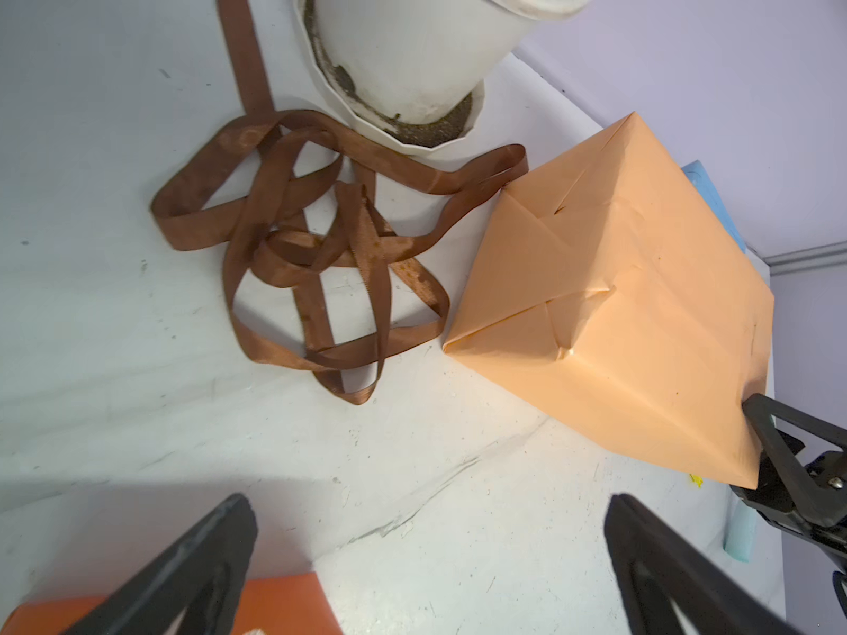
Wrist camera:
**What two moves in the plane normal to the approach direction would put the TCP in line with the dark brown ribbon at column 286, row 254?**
left by 9.9 cm, up by 1.4 cm

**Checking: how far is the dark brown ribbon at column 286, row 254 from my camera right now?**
23.7 cm

